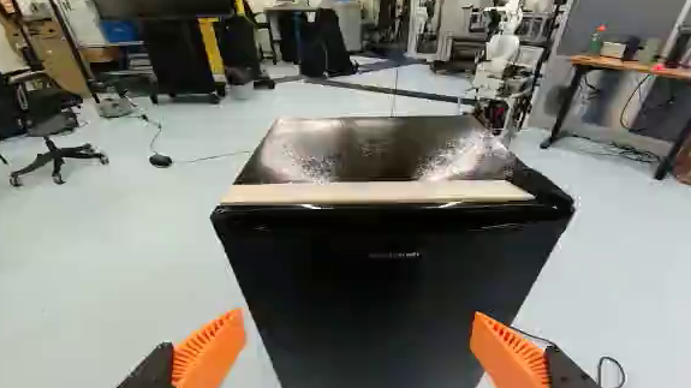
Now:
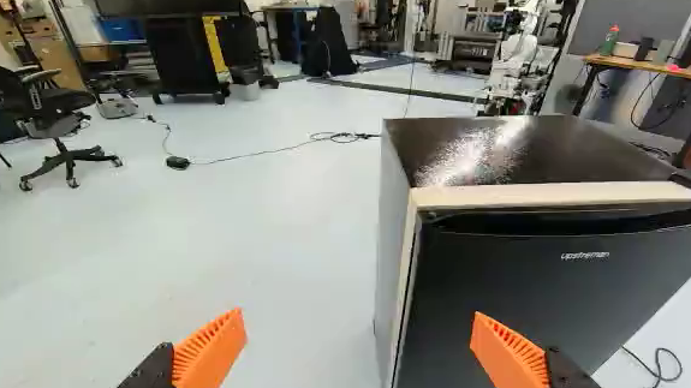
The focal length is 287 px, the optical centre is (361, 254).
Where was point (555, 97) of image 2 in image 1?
[545, 98]
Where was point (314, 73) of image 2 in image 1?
[313, 74]
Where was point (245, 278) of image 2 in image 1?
[200, 273]
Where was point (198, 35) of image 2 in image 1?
[194, 37]
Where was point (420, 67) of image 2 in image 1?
[421, 68]
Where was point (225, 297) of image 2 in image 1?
[177, 291]
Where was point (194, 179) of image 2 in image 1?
[176, 177]
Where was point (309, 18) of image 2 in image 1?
[310, 20]
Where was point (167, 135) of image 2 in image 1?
[157, 133]
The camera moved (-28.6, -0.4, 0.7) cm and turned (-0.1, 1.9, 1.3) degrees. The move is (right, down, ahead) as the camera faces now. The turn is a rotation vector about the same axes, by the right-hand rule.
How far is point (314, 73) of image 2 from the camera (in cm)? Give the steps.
Same point in image 1: (313, 74)
Lens distortion: small
With the camera's turn undone = (313, 74) rotated by (0.1, -1.9, -1.3) degrees = (299, 73)
Parallax in x = 299 − 314 = -15 px
Pixels from centre = 299 − 361 = -62 px
Depth = (focal length × move right − pixels from centre × move ahead) / parallax = (287 × (-28.6) − (-62) × 0.7) / (-15) = (-8208.2 − (-43.4)) / (-15) = -8164.8 / (-15) = 544.3 cm
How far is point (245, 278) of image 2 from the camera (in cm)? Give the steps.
Same point in image 1: (200, 273)
Lens distortion: small
With the camera's turn undone = (200, 273) rotated by (0.1, -1.9, -1.3) degrees = (188, 277)
Parallax in x = 188 − 245 = -57 px
Pixels from centre = 188 − 361 = -173 px
Depth = (focal length × move right − pixels from centre × move ahead) / parallax = (287 × (-28.6) − (-173) × 0.7) / (-57) = (-8208.2 − (-121.1)) / (-57) = -8087.1 / (-57) = 141.9 cm
